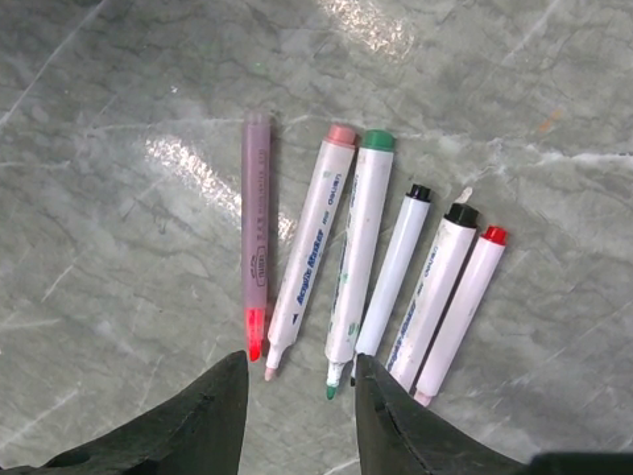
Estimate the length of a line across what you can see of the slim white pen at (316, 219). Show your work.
True span ≈ 11.1 cm
Edges: (272, 376), (344, 126)
Span in the image = √((344 - 272)² + (376 - 126)²) = 260 px
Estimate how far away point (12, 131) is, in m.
0.251
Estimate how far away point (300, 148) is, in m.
0.210
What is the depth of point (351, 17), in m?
0.192
